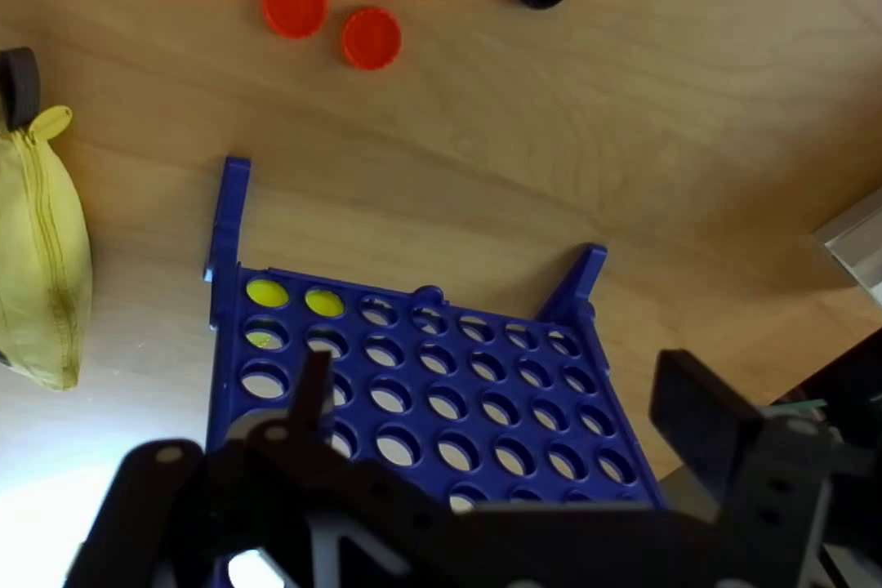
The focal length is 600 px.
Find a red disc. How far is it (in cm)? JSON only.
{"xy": [371, 37], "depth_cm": 31.4}
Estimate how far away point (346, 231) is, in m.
0.411
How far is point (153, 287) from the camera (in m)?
0.427
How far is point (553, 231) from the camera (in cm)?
43.3
